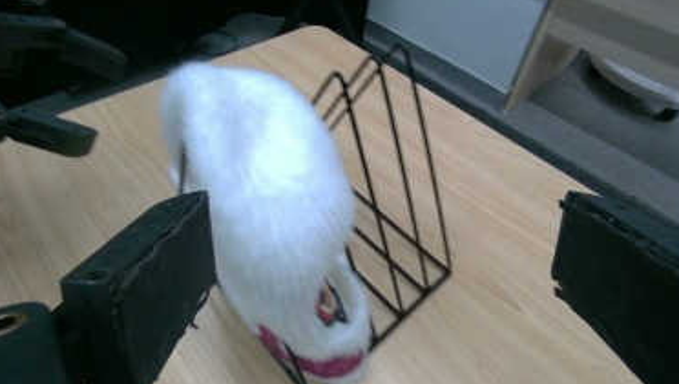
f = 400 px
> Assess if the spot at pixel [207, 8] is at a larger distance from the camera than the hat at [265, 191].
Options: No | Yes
Yes
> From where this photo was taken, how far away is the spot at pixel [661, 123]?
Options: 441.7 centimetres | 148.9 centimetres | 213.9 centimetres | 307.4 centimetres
148.9 centimetres
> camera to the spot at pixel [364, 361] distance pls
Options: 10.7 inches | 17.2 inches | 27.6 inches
10.7 inches
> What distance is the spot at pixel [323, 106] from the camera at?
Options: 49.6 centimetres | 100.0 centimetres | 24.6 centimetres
49.6 centimetres
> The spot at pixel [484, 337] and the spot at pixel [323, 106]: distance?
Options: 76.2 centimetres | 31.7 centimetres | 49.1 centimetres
31.7 centimetres
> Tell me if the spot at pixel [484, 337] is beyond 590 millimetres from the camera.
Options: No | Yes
No
